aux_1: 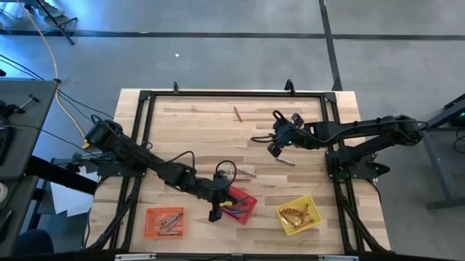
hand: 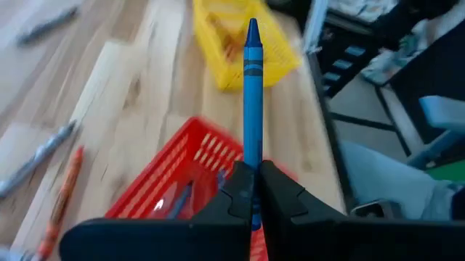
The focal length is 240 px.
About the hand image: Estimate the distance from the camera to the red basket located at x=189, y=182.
Maybe 23.7cm.

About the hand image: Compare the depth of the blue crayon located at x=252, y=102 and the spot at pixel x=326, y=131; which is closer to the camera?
The blue crayon located at x=252, y=102 is closer.

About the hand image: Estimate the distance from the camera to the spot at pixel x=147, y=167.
Depth: 17.9cm.

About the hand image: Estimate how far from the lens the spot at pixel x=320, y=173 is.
That's 30.2cm.

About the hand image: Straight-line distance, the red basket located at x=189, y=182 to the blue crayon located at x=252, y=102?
~16.6cm

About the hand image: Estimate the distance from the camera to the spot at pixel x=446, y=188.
About 58.7cm from the camera.

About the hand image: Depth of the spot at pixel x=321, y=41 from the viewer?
Around 53.8cm.

